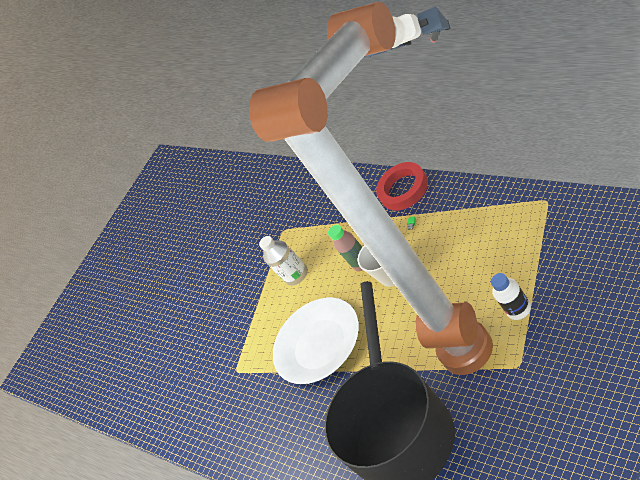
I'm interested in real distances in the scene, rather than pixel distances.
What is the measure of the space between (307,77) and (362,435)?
721 mm

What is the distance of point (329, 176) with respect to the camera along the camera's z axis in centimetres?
145.5

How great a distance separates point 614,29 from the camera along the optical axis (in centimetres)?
307.7

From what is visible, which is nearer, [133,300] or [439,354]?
[439,354]

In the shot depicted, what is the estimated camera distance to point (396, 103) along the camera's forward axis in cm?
341.0

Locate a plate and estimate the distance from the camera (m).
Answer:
(315, 340), 2.019 m

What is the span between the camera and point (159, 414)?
2.13 meters

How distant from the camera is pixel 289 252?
2.10 metres

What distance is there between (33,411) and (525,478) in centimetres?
227.5

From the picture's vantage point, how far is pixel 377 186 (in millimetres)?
2162

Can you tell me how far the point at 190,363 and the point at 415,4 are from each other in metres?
2.00

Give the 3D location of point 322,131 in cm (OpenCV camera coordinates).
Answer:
(0.4, -15.5, 141.9)

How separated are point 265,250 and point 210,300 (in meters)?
0.25

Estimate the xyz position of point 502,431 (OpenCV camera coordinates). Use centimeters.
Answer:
(30.9, 32.4, 168.2)

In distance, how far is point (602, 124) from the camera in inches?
113.23

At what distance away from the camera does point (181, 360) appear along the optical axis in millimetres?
2196

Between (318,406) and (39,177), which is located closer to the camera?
(318,406)

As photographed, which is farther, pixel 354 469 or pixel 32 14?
pixel 32 14
